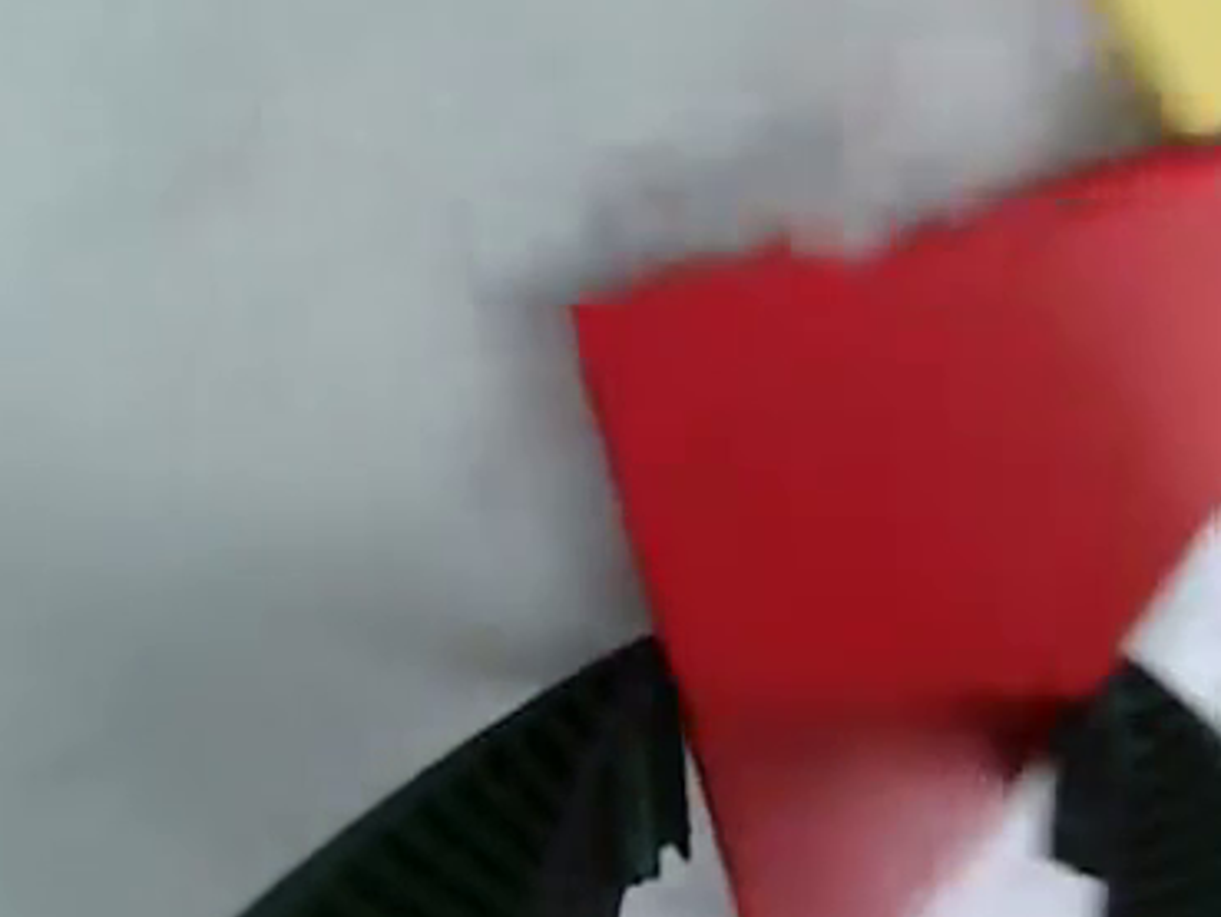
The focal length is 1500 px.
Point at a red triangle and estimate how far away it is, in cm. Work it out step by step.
Location: (971, 498)
Endpoints: (731, 258), (1162, 582)
Span in pixels = √((1162 - 731)² + (582 - 258)²) = 539 px
True span ≈ 4.5 cm
Depth = focal length × true span / span in pixels = 1500 × 4.5 / 539 = 12.5 cm
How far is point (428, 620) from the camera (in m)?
0.131
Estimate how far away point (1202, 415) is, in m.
0.120
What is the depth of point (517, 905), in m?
0.097
